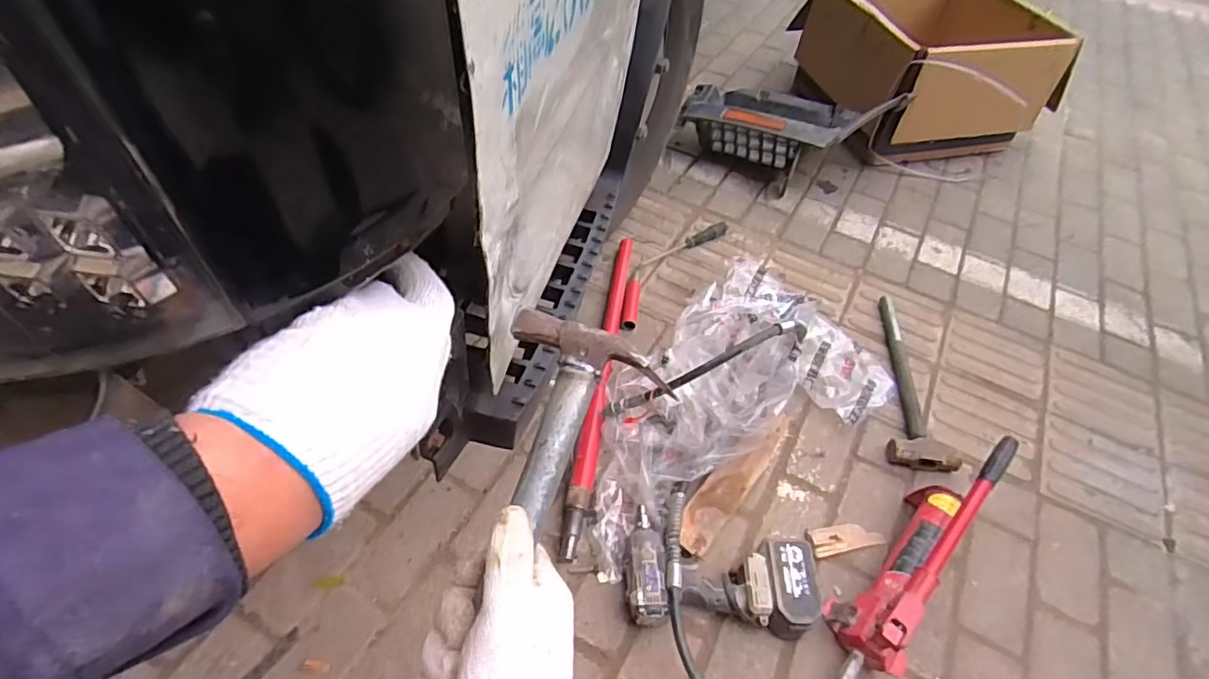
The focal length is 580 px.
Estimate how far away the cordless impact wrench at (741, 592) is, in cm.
82.8
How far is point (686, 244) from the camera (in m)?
1.299
